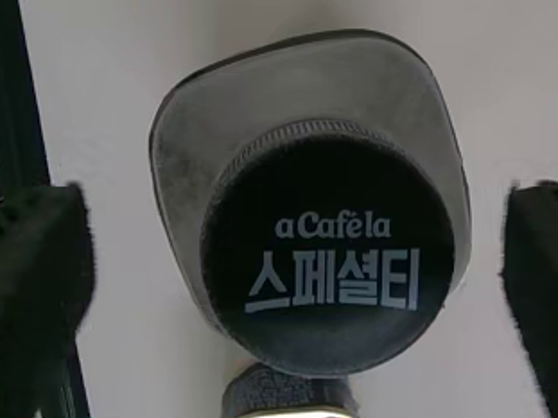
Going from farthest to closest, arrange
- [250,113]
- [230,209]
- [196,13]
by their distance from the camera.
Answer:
[196,13], [250,113], [230,209]

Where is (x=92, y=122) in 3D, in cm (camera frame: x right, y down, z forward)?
(-6.8, -3.2, 26.7)

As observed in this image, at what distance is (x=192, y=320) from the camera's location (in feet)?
0.933

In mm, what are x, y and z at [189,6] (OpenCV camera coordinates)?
(-32, -74, 257)

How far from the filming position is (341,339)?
111 millimetres

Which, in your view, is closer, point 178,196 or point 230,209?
point 230,209

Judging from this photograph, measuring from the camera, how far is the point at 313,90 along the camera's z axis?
12.7 cm

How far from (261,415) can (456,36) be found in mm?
153

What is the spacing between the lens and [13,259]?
10.0cm

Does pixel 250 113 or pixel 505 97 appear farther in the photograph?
pixel 505 97

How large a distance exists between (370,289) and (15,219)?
54mm

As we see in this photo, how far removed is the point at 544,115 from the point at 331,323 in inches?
7.49

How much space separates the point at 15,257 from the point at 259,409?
0.158 metres

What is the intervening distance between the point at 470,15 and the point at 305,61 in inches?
5.69

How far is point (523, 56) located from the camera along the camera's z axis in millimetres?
261

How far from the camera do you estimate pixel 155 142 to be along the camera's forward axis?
6.03 inches

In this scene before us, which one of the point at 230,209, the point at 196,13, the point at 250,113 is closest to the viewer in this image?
the point at 230,209

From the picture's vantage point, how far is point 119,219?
27.5cm

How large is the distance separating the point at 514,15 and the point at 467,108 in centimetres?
4.0

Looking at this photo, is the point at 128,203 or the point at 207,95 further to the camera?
the point at 128,203

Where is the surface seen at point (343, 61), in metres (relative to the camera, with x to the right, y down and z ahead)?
(0.013, -0.029, 0.135)

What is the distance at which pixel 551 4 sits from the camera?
10.08 inches

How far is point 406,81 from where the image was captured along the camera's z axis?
0.134 meters
